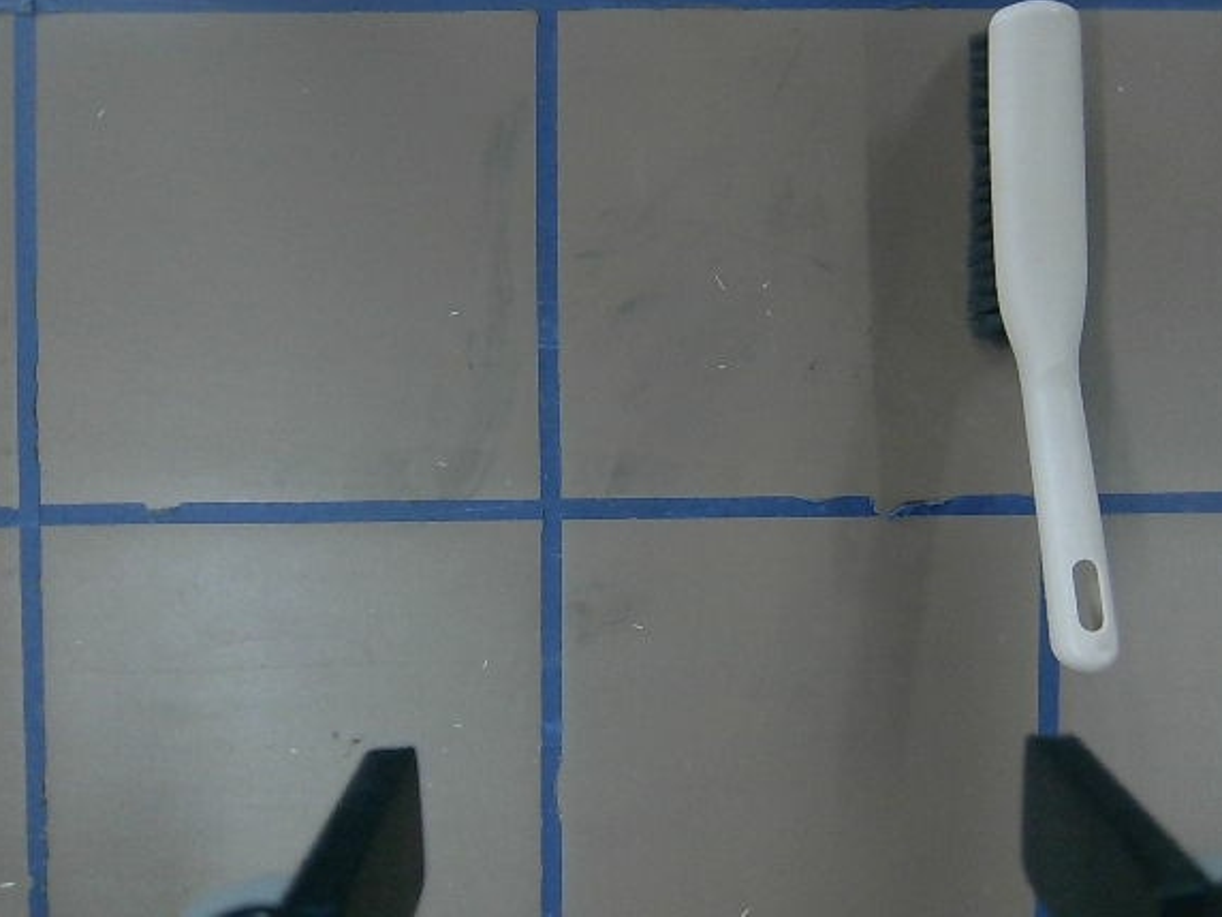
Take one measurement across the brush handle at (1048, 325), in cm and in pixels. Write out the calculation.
Real size ≈ 26.8 cm
Opposite edges: (1028, 3), (1069, 664)
Size in the image = sqrt((1069 - 1028)^2 + (664 - 3)^2) = 662 px
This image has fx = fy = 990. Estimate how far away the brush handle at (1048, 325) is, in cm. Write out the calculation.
Distance from the camera = focal length * real size / size in the image = 990 * 26.8 / 662 = 40.1 cm
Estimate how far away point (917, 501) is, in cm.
47.0
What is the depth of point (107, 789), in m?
0.469
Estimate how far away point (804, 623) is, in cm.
47.1
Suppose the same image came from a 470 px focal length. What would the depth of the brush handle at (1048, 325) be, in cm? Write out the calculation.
Distance from the camera = focal length * real size / size in the image = 470 * 26.8 / 662 = 19.0 cm
